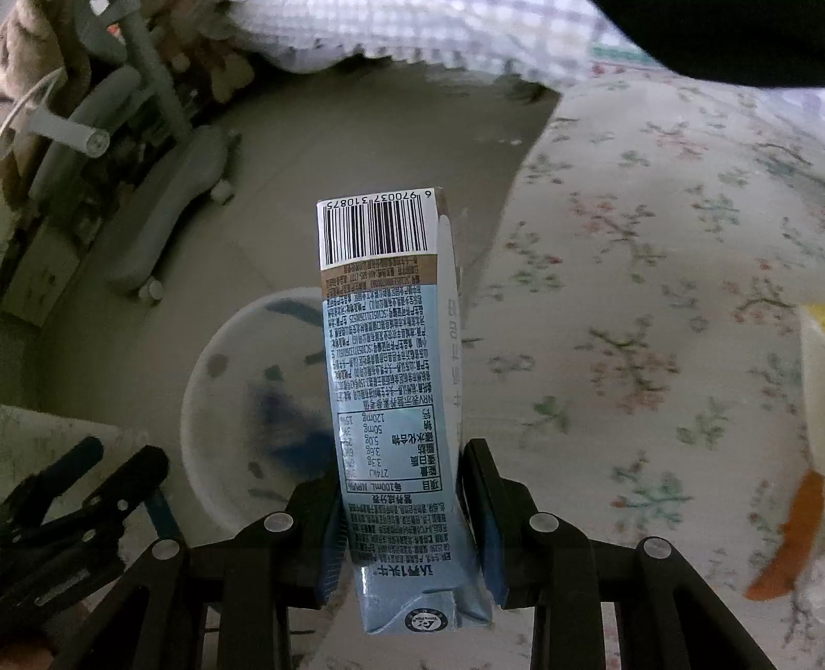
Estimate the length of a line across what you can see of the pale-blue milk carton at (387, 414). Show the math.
True span ≈ 3.6 cm
Edge pixels: (332, 420), (460, 407)
Apparent span = √((460 − 332)² + (420 − 407)²) = 129 px
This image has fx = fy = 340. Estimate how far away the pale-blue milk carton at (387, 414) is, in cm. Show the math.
Depth = focal length × true span / apparent span = 340 × 3.6 / 129 = 9.5 cm
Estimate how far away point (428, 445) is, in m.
0.089
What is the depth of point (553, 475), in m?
0.153
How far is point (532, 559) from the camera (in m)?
0.062
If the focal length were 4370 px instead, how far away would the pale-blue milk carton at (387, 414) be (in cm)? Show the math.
Depth = focal length × true span / apparent span = 4370 × 3.6 / 129 = 122.0 cm
